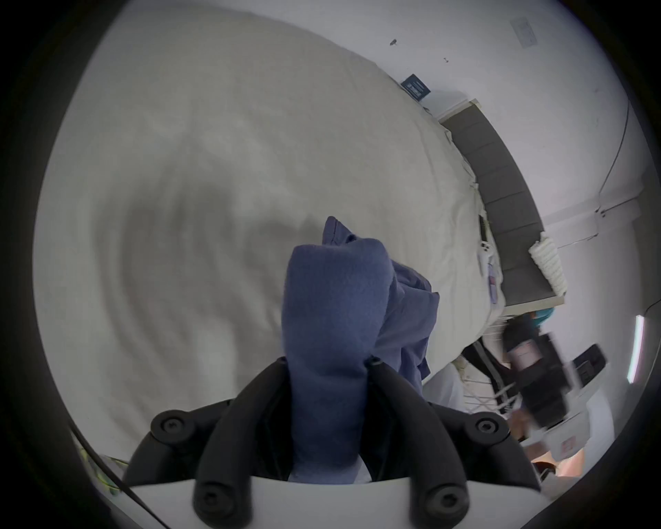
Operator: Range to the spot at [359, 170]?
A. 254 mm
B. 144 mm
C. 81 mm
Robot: A
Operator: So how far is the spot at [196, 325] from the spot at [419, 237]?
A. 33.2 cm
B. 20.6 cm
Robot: A
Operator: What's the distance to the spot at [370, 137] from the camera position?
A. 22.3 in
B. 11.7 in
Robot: B
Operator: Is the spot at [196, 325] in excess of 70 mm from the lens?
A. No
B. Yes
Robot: B
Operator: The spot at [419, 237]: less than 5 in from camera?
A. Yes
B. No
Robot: B
